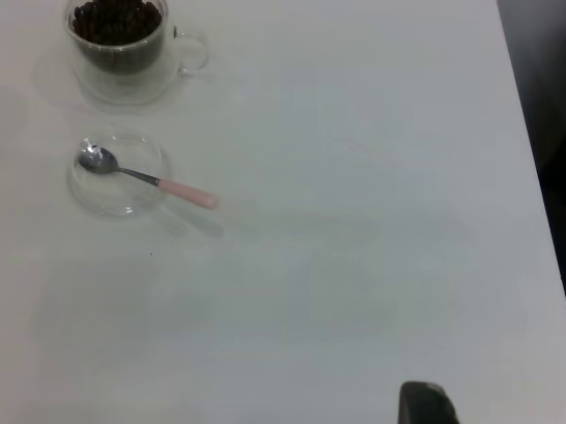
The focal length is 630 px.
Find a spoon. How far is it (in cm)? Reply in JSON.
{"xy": [97, 160], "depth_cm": 55.3}
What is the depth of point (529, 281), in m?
0.524
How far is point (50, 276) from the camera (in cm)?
50.1
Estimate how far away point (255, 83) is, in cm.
61.0
